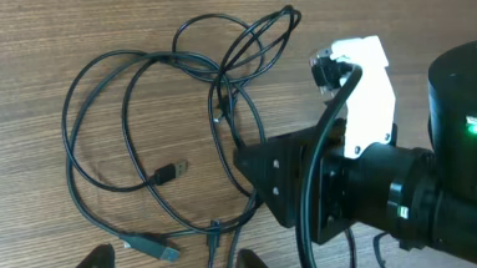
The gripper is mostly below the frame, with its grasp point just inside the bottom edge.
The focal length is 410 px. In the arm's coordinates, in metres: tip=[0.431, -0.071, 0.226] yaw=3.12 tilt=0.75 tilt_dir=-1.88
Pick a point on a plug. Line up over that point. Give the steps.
Plug: pixel (152, 246)
Where the gripper would land: (101, 241)
Error right in the image ≈ 0.040 m
Error up in the image ≈ -0.003 m
Image right, in the arm's axes = (cos(yaw), sin(yaw)) = (cos(3.12), sin(3.12)) = (-1.000, 0.022)
Image up, in the arm's axes = (-sin(yaw), cos(yaw)) = (-0.022, -1.000)
Move = error right × image right + error up × image up = 0.040 × (-1.000, 0.022) + (-0.003) × (-0.022, -1.000) = (-0.040, 0.004) m
Target = tip + move = (0.431, -0.071) + (-0.040, 0.004) = (0.391, -0.067) m
Distance to move = √((-0.040)² + 0.004²) = 0.040 m
Lined up already (within 0.02 m)? 0.040 ≥ 0.02, so no
